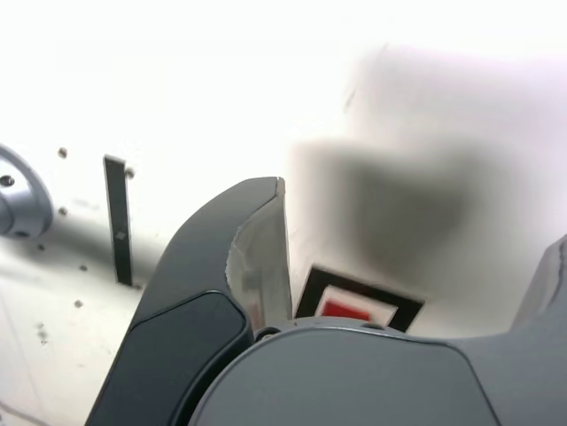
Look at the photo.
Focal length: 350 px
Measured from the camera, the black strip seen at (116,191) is 30.2 centimeters away.
